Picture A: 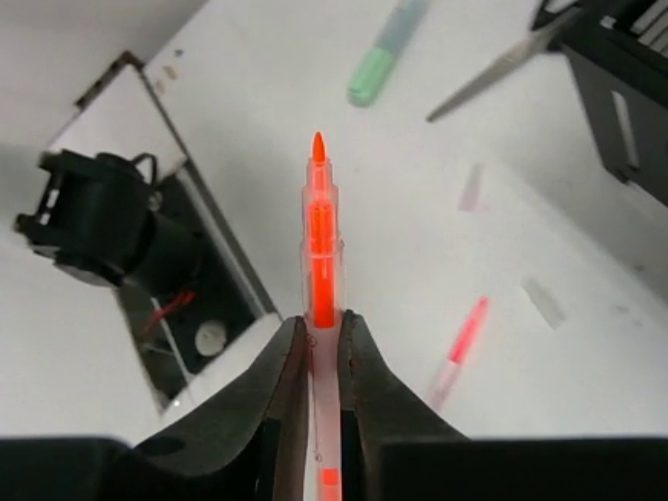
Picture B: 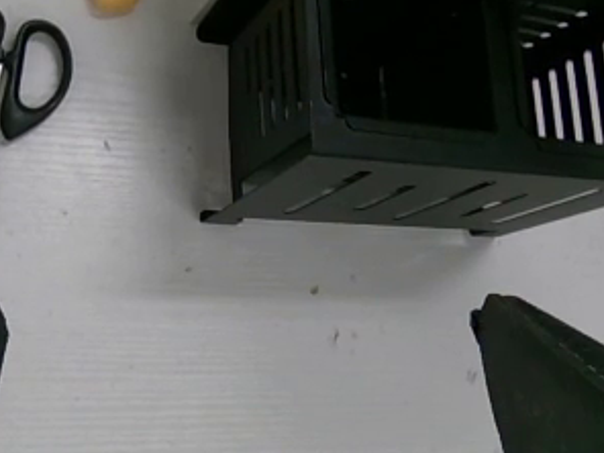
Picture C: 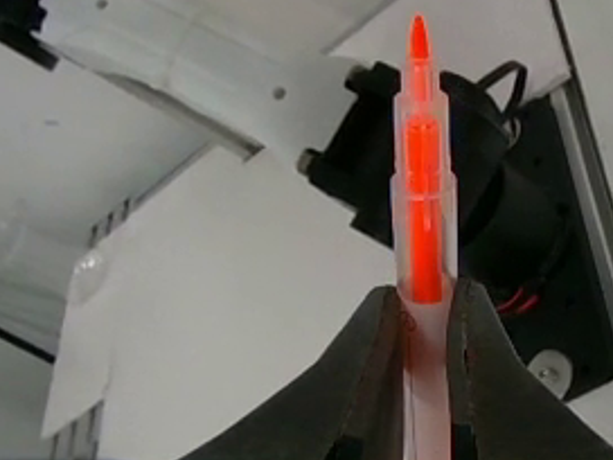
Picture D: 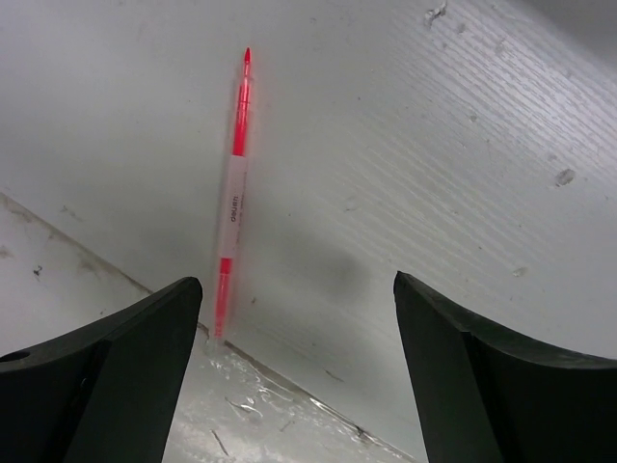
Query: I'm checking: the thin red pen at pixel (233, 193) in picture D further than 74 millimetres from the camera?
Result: Yes
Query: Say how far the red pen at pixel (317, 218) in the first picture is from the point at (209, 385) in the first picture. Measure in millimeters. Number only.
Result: 375
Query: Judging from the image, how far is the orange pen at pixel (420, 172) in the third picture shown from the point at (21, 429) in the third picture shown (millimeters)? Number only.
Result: 1321
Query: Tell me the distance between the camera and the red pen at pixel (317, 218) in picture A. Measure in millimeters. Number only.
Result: 130
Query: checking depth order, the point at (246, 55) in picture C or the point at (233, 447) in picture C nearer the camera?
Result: point at (233, 447) in picture C
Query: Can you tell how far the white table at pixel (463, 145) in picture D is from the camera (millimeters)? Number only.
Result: 166
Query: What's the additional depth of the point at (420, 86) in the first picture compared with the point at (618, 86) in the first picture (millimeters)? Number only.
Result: 212
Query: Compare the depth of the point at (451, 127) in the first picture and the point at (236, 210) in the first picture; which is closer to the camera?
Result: point at (451, 127) in the first picture
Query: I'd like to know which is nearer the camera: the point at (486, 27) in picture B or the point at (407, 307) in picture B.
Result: point at (486, 27) in picture B
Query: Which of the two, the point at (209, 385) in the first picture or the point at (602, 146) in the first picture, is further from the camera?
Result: point at (209, 385) in the first picture
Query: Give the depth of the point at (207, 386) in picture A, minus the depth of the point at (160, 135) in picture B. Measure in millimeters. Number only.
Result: 71
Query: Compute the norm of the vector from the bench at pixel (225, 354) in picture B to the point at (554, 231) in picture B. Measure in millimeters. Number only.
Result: 232
